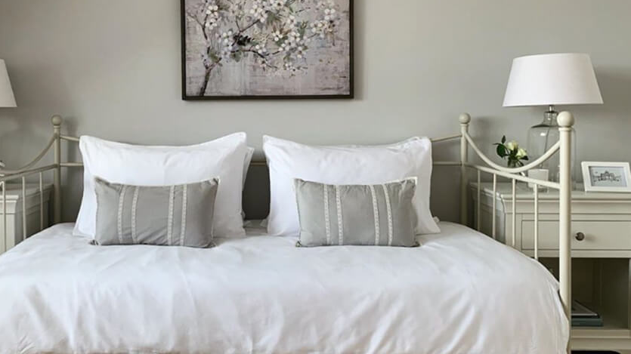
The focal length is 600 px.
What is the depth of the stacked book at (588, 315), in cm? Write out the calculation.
Opposite edges: (571, 319), (602, 320)
Physical size: about 12.2 cm
Apparent size = sqrt((602 - 571)^2 + (320 - 319)^2) = 31 px
Distance = focal length * physical size / apparent size = 600 * 12.2 / 31 = 236.1 cm
